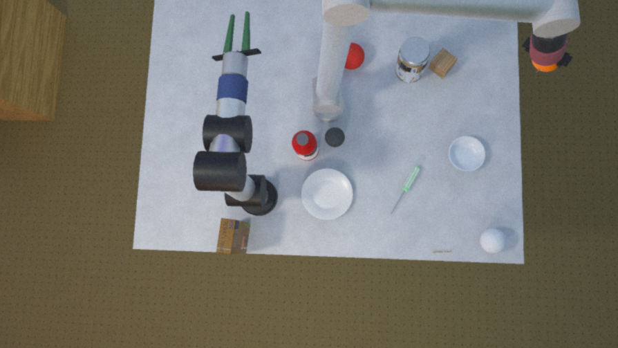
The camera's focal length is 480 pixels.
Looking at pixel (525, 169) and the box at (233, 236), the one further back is pixel (525, 169).
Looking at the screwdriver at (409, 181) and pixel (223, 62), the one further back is the screwdriver at (409, 181).
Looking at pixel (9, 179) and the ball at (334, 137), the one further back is pixel (9, 179).
